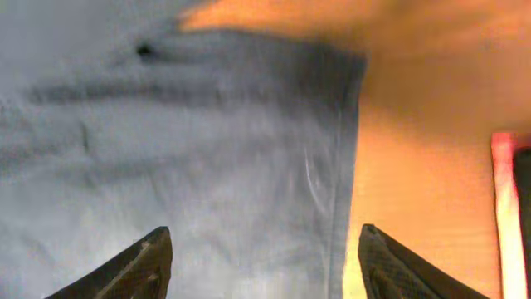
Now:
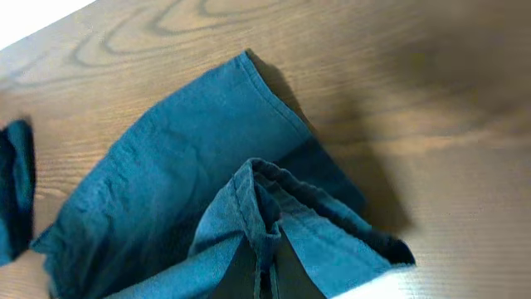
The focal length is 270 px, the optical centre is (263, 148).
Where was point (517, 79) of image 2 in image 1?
out of view
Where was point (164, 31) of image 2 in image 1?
out of view
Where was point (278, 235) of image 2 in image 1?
on the gripper
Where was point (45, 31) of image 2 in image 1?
out of view
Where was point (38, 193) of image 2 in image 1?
out of view
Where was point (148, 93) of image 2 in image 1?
out of view
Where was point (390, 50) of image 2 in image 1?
out of view
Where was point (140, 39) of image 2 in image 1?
out of view
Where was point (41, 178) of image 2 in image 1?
out of view
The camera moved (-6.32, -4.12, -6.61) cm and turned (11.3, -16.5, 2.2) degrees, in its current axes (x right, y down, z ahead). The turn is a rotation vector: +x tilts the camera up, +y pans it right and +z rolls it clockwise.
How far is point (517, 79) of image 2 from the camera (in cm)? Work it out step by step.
In image 1: out of view, so can't triangulate
Depth by eye ≈ 23.2 cm
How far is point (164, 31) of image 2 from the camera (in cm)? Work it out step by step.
In image 1: out of view, so can't triangulate
Depth by eye ≈ 40.4 cm
